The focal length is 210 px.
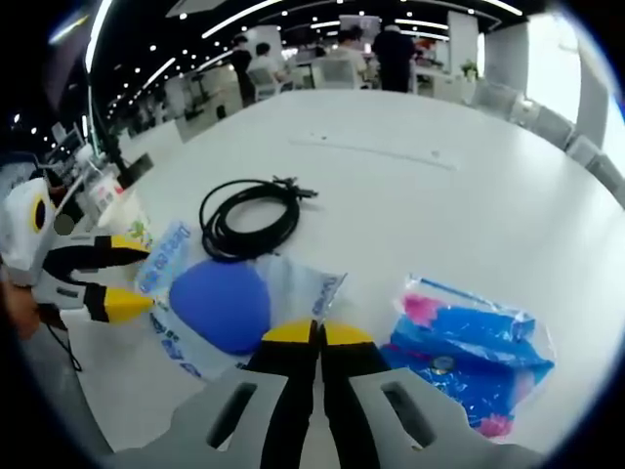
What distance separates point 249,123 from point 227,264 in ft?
1.671

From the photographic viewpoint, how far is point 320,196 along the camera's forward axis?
0.781 ft

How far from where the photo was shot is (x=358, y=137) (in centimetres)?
34.6

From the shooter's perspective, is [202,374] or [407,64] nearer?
[202,374]

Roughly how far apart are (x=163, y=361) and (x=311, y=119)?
527 millimetres

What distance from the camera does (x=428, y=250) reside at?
0.167m

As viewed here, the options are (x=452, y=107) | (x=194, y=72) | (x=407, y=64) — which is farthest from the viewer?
(x=194, y=72)

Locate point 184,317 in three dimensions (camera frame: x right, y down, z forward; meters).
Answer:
(-0.113, 0.074, 0.139)

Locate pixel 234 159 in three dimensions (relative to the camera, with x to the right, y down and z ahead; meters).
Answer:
(-0.153, -0.133, 0.354)

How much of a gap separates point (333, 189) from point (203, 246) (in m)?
0.161

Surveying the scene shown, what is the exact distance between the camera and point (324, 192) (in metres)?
0.242

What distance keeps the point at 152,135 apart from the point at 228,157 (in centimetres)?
175.9

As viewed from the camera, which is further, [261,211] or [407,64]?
[407,64]

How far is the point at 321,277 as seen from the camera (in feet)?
0.507

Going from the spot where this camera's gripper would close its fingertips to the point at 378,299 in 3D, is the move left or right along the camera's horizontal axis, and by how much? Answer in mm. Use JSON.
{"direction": "right", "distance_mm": 35}

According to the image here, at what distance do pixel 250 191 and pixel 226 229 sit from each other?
0.215 feet

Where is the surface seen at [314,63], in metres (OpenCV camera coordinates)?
(-0.024, -2.681, 2.524)

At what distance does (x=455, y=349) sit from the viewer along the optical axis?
0.083m

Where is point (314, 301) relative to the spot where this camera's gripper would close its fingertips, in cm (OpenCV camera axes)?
(-1.2, -0.5, 1.4)

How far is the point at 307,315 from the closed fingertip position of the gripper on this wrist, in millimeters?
20

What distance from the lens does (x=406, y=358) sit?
0.100 meters

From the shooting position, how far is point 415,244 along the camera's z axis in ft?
0.571

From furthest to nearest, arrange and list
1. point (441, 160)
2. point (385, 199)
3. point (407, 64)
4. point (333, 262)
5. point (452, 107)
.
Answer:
point (407, 64)
point (452, 107)
point (441, 160)
point (385, 199)
point (333, 262)

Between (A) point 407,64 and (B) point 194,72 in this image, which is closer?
(A) point 407,64

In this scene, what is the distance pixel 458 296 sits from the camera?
0.434 ft

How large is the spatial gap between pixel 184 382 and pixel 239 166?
32.2cm

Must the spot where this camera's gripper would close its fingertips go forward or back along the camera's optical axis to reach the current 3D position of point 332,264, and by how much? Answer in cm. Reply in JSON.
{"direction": "forward", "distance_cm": 4.6}
